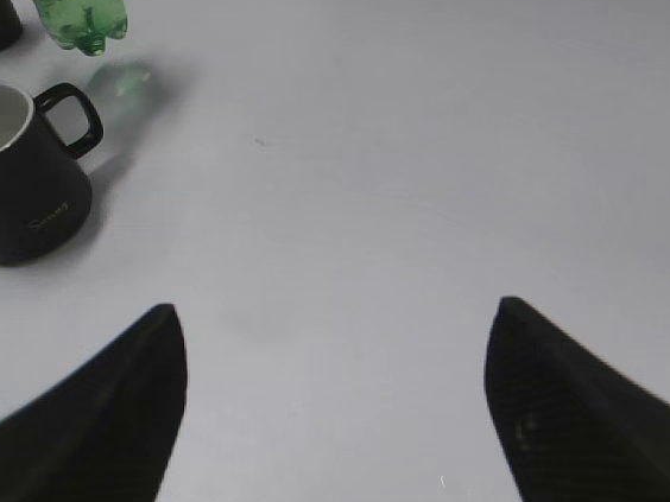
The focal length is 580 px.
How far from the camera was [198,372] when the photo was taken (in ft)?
1.14

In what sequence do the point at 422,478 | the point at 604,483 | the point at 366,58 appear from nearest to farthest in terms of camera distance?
the point at 604,483 → the point at 422,478 → the point at 366,58

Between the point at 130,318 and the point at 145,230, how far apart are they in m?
0.07

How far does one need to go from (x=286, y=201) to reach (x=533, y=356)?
13.22 inches

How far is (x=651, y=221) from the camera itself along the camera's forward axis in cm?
39.8

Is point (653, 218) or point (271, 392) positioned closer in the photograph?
point (271, 392)

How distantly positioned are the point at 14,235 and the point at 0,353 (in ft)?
0.24

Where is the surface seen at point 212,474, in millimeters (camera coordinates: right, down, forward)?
(-65, 117, 315)

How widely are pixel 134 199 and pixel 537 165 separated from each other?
29.9 centimetres

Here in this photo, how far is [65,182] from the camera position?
38.4 cm

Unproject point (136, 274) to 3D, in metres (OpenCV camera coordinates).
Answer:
(-0.131, 0.015, 0.390)

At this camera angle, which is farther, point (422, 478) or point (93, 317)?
point (93, 317)

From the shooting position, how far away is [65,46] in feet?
1.47

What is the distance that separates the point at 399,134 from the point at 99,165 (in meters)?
0.23

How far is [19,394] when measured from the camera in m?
0.34

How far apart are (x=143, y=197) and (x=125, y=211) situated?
0.055 feet

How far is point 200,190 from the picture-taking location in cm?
43.1

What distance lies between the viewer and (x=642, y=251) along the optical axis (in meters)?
0.39

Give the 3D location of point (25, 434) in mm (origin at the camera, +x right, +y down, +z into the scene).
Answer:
(-39, 23, 76)

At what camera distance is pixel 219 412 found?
33.4cm

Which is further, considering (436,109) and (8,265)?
(436,109)

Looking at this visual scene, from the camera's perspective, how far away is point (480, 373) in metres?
0.34

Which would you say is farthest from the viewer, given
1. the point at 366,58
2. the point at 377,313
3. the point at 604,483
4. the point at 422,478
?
the point at 366,58
